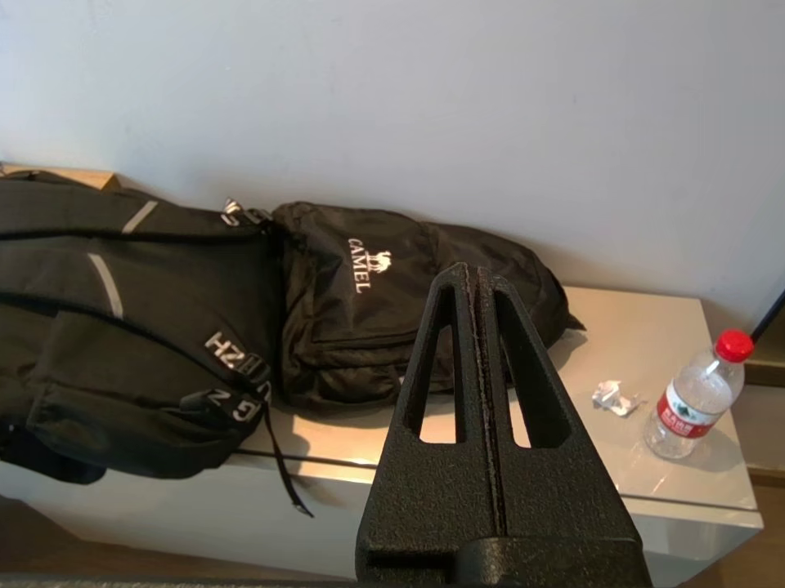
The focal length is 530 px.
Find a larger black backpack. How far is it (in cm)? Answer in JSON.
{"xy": [95, 296], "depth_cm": 52.1}
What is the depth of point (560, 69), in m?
0.604
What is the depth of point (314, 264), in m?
0.733
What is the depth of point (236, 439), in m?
0.563
